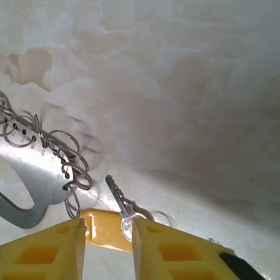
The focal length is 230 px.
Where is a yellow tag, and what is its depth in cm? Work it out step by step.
Location: (104, 230)
Edge pixels: (103, 247), (109, 210)
Size in pixels = sqrt((109 - 103)^2 + (247 - 210)^2) = 37 px
Actual size ≈ 2.5 cm
Depth = focal length * actual size / size in pixels = 230 * 2.5 / 37 = 15.5 cm
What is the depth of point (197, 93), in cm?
11.6
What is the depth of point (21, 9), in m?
0.158
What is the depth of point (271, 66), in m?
0.101
